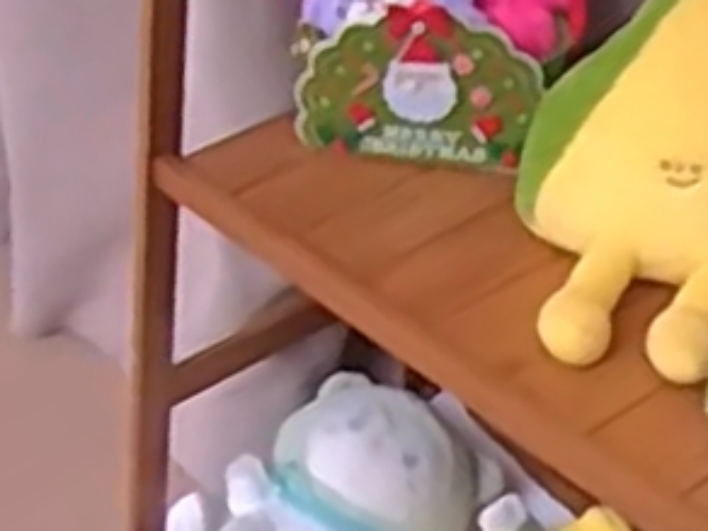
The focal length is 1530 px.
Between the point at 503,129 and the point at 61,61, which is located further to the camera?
the point at 61,61

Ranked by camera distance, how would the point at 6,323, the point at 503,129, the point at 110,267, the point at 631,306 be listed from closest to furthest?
the point at 631,306, the point at 503,129, the point at 110,267, the point at 6,323

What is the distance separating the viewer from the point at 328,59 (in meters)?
0.976

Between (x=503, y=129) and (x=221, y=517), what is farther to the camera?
(x=221, y=517)

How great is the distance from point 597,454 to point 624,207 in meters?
0.142

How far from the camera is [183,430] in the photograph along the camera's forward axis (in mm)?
1244

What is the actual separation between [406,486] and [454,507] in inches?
1.54

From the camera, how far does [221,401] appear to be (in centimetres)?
123.8

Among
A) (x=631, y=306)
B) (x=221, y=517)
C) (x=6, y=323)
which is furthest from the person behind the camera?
(x=6, y=323)

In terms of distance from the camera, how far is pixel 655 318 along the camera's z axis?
851 millimetres

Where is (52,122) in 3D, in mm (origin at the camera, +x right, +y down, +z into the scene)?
(-287, -136, 1435)

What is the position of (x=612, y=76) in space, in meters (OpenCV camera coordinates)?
(0.144, -0.106, 0.856)

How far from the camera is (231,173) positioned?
1033mm

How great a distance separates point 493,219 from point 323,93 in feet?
0.470

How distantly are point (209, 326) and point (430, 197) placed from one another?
0.284m

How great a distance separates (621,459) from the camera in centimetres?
79.8

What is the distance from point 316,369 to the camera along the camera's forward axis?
1227 millimetres

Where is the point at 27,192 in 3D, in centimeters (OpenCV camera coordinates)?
(-31.3, -7.0, 145.1)

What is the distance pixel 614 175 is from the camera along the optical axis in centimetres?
85.9

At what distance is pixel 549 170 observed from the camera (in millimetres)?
896

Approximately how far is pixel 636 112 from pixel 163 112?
321 millimetres

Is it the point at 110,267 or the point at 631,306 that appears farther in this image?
the point at 110,267

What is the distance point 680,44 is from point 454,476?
1.431 feet
